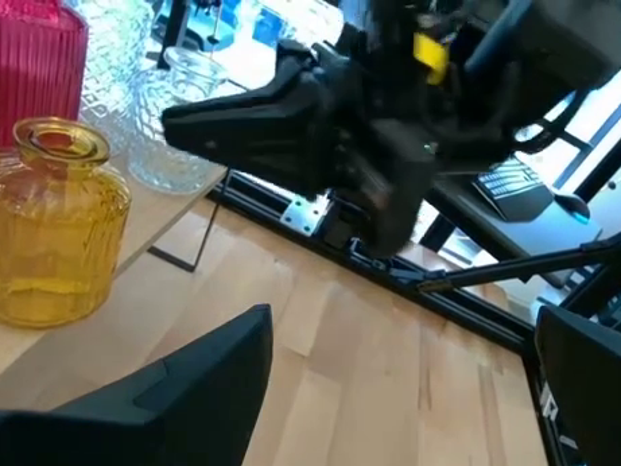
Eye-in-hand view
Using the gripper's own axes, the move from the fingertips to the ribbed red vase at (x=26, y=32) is 184 mm to the left, 83 mm up and 148 mm forward.
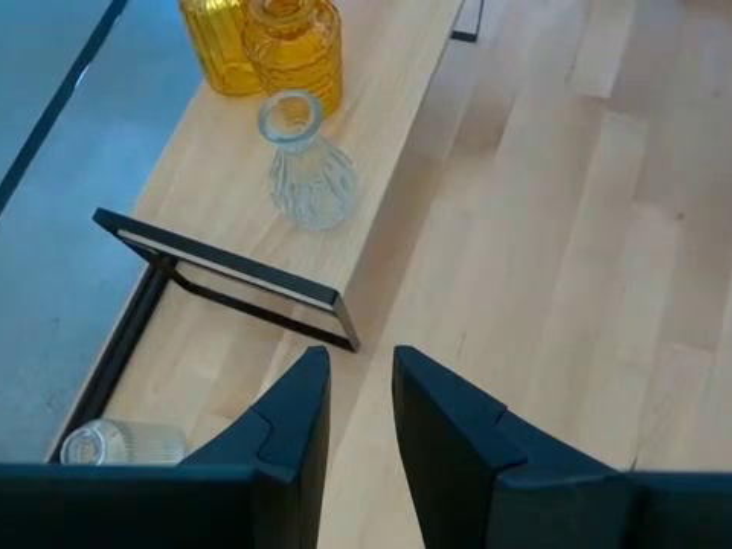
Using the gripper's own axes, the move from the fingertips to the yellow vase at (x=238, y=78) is 72 mm to the left, 73 mm up and 339 mm forward.
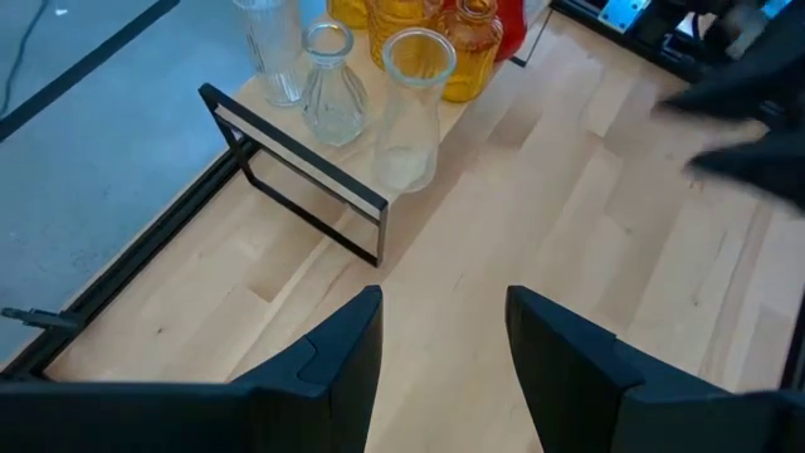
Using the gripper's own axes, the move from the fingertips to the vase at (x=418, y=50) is 2 mm to the left, 78 mm up and 236 mm forward.
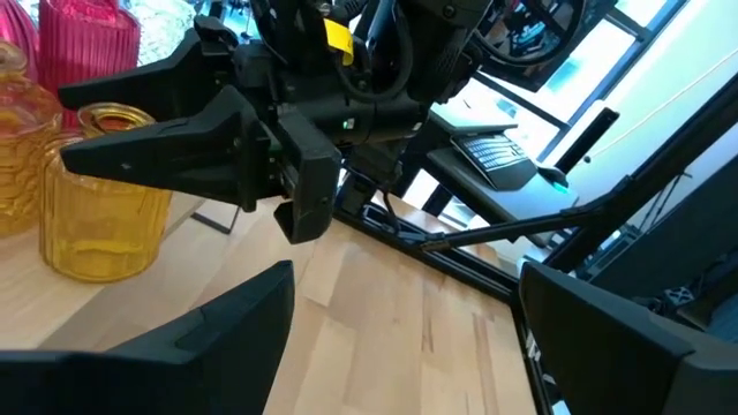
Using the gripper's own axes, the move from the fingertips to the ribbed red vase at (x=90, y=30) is 181 mm to the left, 82 mm up and 150 mm forward.
